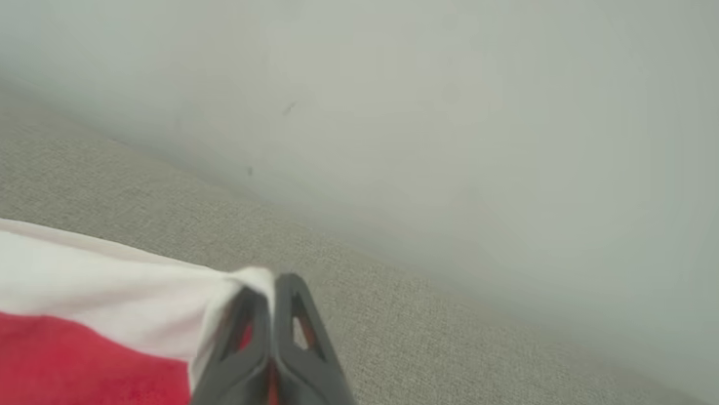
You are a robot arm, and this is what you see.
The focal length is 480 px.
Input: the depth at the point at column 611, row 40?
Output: 37.8 cm
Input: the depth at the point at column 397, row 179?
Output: 48.9 cm
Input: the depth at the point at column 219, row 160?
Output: 52.5 cm
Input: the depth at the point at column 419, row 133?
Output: 45.5 cm
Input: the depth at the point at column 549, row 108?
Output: 41.7 cm
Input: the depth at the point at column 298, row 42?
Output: 42.6 cm
